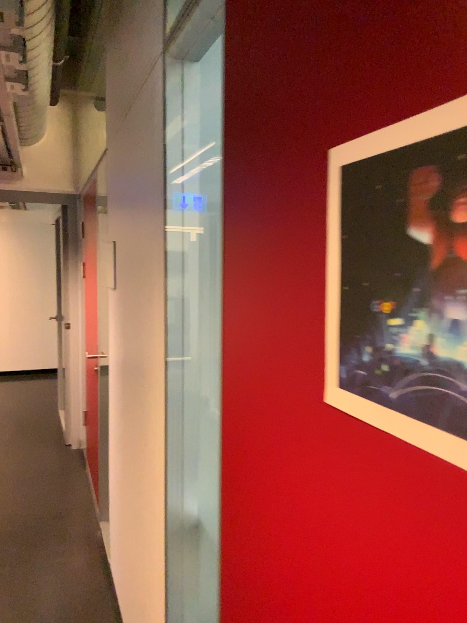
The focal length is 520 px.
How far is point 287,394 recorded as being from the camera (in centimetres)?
68

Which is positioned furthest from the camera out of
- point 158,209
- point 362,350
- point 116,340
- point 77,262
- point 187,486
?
point 77,262

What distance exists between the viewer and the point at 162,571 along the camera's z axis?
143cm

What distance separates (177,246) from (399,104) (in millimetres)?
929

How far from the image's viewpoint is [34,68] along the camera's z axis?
219 cm

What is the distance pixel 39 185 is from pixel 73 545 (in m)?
2.69

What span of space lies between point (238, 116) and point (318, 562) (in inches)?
25.3

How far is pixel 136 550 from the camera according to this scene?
197 cm

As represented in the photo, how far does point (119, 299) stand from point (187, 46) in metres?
0.89

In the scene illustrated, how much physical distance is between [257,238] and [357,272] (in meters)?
0.26

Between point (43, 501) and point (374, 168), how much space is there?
144 inches

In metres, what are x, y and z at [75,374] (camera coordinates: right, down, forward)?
(-1.30, 0.58, 4.27)

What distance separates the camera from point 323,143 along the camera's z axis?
582 mm

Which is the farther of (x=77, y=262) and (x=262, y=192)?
(x=77, y=262)

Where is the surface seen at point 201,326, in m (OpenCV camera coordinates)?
(-0.08, 0.06, 1.35)

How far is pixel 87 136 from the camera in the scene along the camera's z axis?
4.21 m

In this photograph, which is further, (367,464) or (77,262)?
(77,262)

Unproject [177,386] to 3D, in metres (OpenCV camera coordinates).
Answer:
(-0.14, 0.22, 1.36)

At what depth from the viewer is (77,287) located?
4277 mm

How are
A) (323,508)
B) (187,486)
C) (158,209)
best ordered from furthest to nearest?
(158,209) > (187,486) > (323,508)

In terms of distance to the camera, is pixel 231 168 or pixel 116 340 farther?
pixel 116 340

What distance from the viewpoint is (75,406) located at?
4.29 meters

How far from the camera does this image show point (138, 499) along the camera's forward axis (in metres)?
1.93
